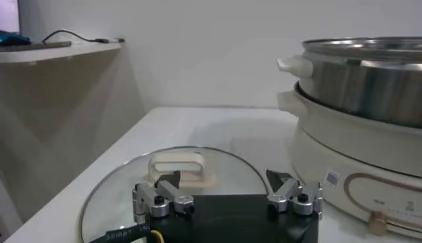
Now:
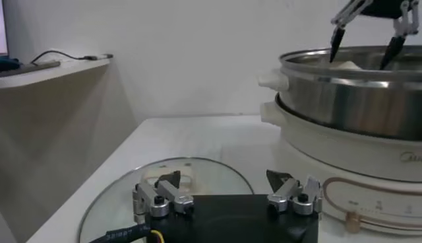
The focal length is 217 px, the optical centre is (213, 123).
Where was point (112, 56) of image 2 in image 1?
[123, 41]
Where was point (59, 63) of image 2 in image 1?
[69, 43]
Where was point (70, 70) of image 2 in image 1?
[81, 51]
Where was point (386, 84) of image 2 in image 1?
out of view
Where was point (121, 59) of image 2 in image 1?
[132, 43]
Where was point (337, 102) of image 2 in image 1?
[369, 88]
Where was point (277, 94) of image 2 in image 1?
[297, 83]
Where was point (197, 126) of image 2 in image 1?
[207, 116]
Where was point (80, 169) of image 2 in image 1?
[87, 154]
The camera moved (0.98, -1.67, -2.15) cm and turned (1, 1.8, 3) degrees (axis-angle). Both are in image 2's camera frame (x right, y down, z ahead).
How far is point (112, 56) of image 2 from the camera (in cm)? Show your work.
Same point in image 1: (123, 41)
Lens distortion: small
Corrected for the turn = (123, 41) rotated by (-1, -1.8, -3) degrees = (111, 49)
Parallax in y = 49 − 56 = -7 px, too small to triangulate
Estimated depth ≈ 68.9 cm
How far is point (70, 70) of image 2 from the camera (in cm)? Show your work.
Same point in image 1: (81, 51)
Lens distortion: small
Corrected for the turn = (81, 51) rotated by (-1, -1.8, -3) degrees = (69, 61)
Parallax in y = 61 − 70 = -9 px, too small to triangulate
Estimated depth ≈ 54.7 cm
